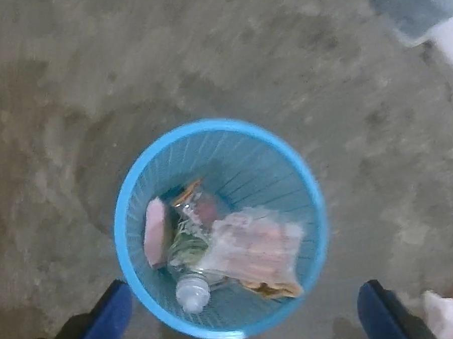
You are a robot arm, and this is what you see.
**Question:** the small bottle at (193, 291), width
Report lengths in centimetres.
**Answer:** 4.1

**Question:** Which is farther away in this picture, the blue basket at (220, 313) or the loose white bag at (442, 309)?
**Answer:** loose white bag

**Question:** What's the distance to the small bottle at (193, 291) from the camera position? Report lengths in centimetres.
**Answer:** 34.2

